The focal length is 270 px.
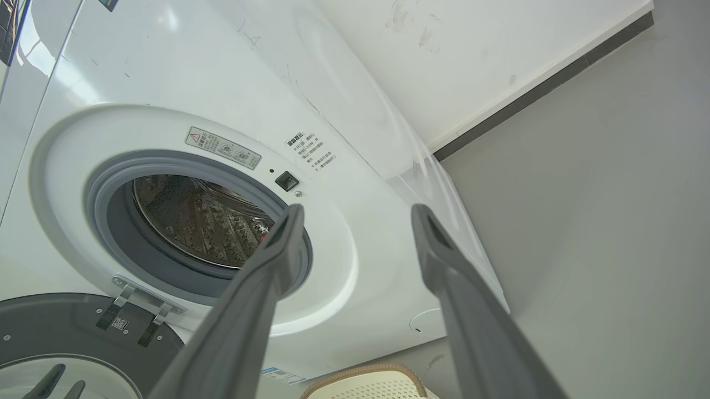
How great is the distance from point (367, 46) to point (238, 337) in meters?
0.819

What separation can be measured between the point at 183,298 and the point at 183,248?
4.22 inches

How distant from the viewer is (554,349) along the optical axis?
0.429 metres

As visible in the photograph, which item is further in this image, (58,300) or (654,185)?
(654,185)

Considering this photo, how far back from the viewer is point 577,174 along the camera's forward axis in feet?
1.933

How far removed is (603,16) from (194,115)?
38.90 inches

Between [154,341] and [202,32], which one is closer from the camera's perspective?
[202,32]

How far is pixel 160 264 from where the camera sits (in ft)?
1.637

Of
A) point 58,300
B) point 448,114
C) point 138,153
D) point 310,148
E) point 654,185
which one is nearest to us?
point 310,148

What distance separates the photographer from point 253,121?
27.0 centimetres

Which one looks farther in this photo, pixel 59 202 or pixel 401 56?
pixel 401 56

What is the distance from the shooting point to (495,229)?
65.2 centimetres

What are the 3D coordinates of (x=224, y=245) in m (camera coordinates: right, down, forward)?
(-0.329, 0.127, 0.692)

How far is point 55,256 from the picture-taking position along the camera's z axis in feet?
1.395

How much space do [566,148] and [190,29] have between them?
2.572 ft

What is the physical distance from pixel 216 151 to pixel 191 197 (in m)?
0.473

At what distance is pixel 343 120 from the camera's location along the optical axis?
0.310 m

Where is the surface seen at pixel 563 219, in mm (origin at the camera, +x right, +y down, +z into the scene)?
(436, 51, 551)

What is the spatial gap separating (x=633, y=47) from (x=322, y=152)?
94.2cm

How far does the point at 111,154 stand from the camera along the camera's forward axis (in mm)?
320

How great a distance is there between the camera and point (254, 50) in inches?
9.15

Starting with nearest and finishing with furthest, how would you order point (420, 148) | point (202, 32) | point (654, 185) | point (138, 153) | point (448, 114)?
point (202, 32), point (138, 153), point (654, 185), point (420, 148), point (448, 114)

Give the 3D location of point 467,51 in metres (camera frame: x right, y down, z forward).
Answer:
(0.315, -0.398, 0.743)
